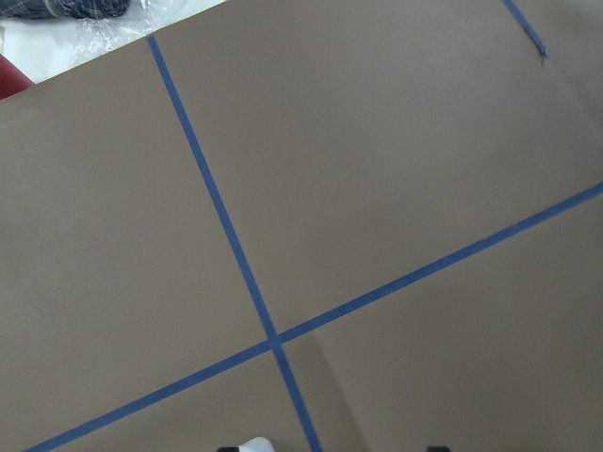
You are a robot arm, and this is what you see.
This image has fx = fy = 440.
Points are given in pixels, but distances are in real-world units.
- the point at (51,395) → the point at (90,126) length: 297 millimeters
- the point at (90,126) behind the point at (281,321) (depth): 77 millimeters
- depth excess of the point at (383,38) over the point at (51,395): 80 millimeters
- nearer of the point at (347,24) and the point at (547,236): the point at (547,236)
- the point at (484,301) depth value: 427 millimeters
